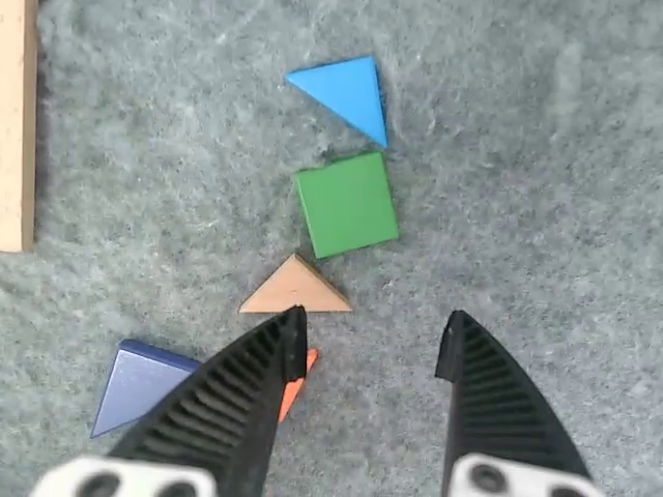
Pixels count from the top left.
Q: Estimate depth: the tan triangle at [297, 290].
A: 8.0 inches
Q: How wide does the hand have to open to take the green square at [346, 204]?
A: 1.4 inches
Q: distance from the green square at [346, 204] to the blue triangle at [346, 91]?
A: 1.7 inches
